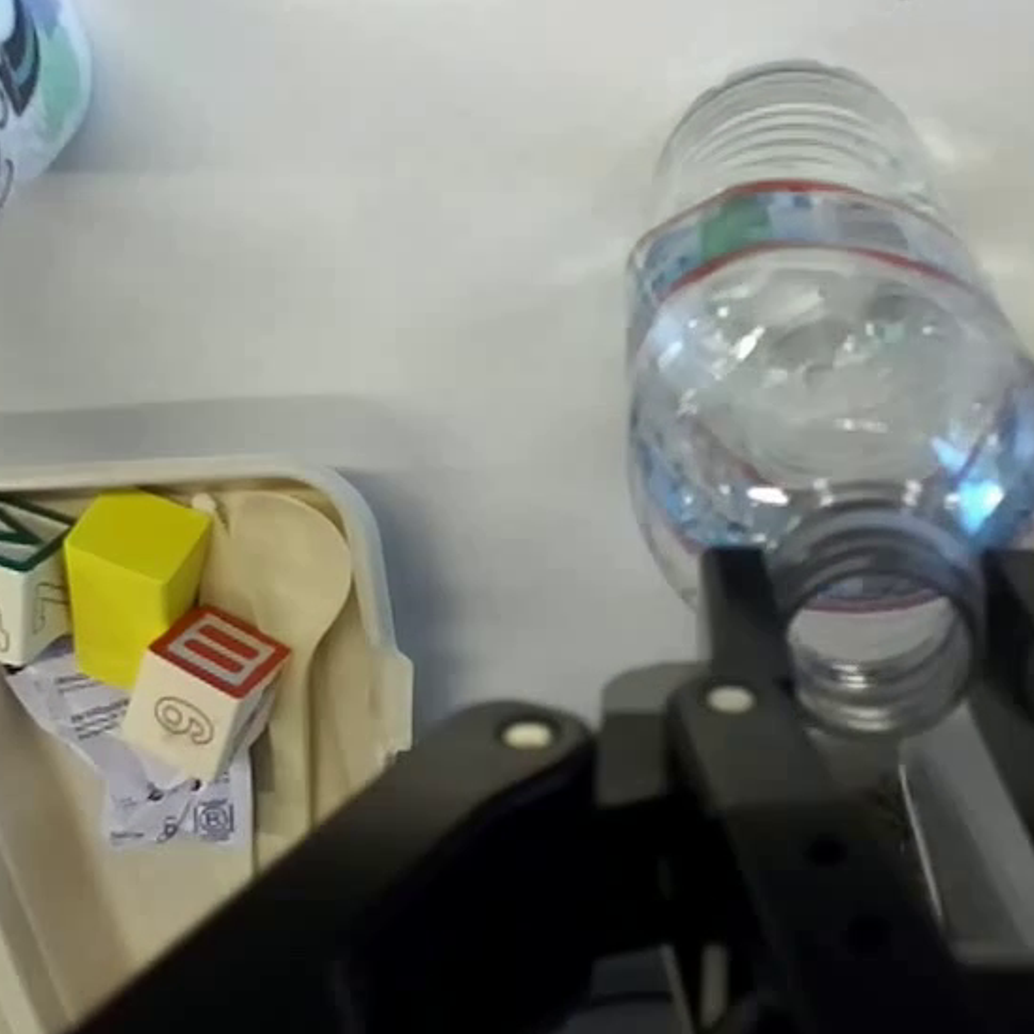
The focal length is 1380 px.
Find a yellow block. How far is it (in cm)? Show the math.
Location: (132, 552)
Endpoints: (67, 577), (194, 602)
Size in the image = √((194 - 67)² + (602 - 577)²) = 129 px
Physical size ≈ 3.2 cm
Depth = focal length × physical size / size in the image = 1380 × 3.2 / 129 = 34.2 cm
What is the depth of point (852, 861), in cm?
9.7
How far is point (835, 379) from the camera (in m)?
0.189
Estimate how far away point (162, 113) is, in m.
0.323
